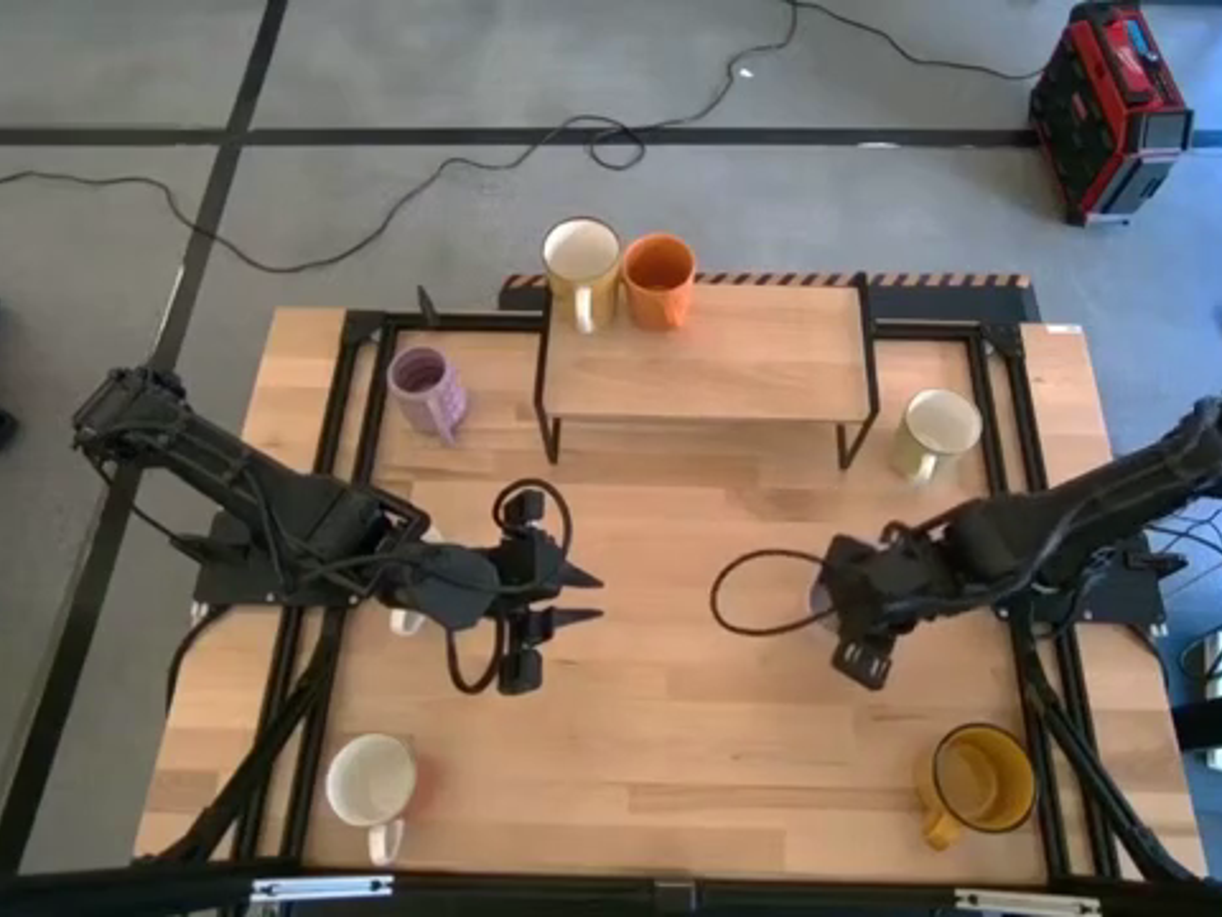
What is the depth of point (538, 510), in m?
0.747
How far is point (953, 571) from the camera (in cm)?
73.5
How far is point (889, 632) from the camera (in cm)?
82.7
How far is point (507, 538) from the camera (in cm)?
68.8
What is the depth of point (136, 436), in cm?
64.6
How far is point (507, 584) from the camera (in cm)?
67.8
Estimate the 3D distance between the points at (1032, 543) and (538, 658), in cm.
42.4
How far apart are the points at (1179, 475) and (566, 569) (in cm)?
52.8
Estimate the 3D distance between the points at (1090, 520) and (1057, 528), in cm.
2.6
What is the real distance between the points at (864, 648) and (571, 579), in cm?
29.5
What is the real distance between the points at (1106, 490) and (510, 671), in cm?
51.9
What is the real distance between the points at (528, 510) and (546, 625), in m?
0.105
